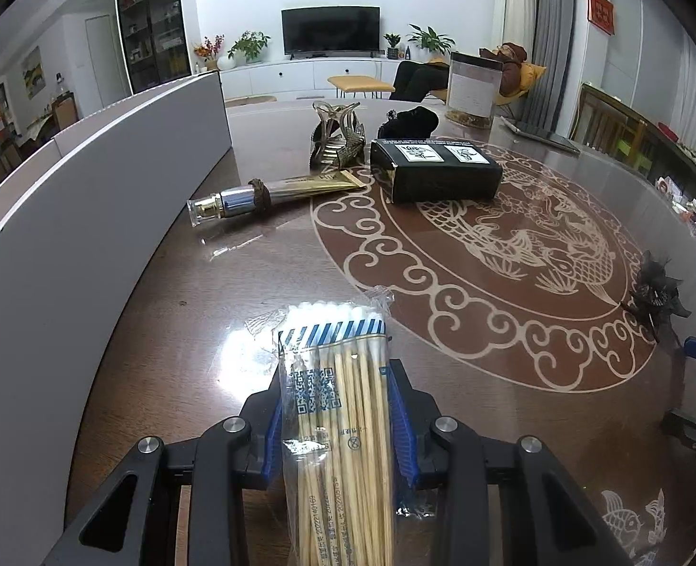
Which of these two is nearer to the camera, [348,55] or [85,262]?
[85,262]

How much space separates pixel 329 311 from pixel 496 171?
19.6cm

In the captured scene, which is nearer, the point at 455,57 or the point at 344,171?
the point at 344,171

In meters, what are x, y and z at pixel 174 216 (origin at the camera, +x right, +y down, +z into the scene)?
(-0.143, -0.057, 0.210)

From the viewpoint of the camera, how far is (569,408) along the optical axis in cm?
11.2

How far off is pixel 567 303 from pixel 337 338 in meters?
0.162

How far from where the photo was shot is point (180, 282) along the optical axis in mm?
166

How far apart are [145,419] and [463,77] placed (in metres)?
0.521

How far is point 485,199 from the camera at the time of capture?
23.5 centimetres

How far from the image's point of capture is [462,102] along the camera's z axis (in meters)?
0.368

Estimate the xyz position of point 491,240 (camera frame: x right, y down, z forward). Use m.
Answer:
(0.106, -0.032, 0.197)

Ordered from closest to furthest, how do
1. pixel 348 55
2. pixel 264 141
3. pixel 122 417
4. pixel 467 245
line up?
1. pixel 122 417
2. pixel 467 245
3. pixel 264 141
4. pixel 348 55

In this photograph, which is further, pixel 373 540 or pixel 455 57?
pixel 455 57

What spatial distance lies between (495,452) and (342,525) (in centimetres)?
5.4

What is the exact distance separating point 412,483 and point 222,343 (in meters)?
0.114

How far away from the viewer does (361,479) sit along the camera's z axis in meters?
0.082

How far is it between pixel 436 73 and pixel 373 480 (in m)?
1.984

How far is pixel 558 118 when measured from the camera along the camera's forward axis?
174.1 cm

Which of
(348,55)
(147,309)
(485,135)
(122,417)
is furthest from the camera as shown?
(348,55)

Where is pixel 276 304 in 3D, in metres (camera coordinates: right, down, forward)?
(-0.039, 0.011, 0.156)

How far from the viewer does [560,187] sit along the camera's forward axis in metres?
0.276

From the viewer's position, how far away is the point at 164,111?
0.545 feet

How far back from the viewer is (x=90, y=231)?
115 mm
